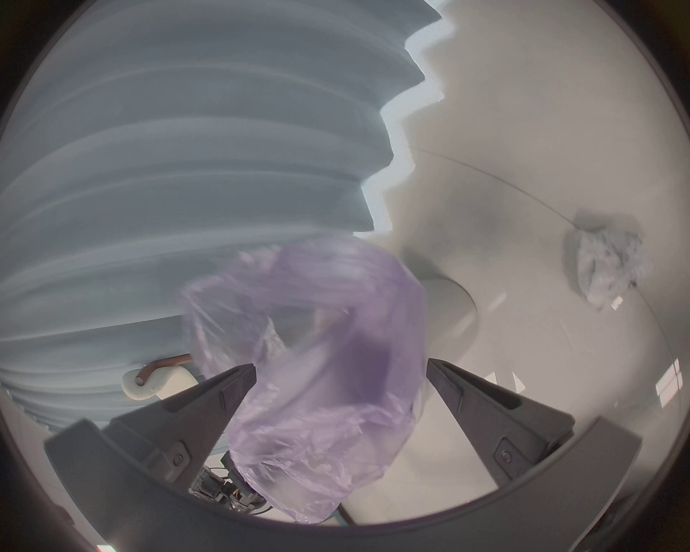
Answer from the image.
<question>So is point x=315, y=135 further from the camera than 0.5 m, would you say?
Options: Yes | No</question>
<answer>No</answer>
<question>So is point x=512, y=263 further from the camera than 0.5 m, would you say?
Options: Yes | No</question>
<answer>No</answer>
<question>So is point x=437, y=262 further from the camera than 0.8 m, would you say?
Options: Yes | No</question>
<answer>No</answer>
<question>So is point x=234, y=216 further from the camera than 0.2 m, would you say?
Options: No | Yes</question>
<answer>Yes</answer>
<question>So is point x=192, y=368 further from the camera than 0.24 m, would you say?
Options: Yes | No</question>
<answer>Yes</answer>
<question>So is point x=422, y=147 further from the camera than 0.23 m, would you say?
Options: Yes | No</question>
<answer>Yes</answer>
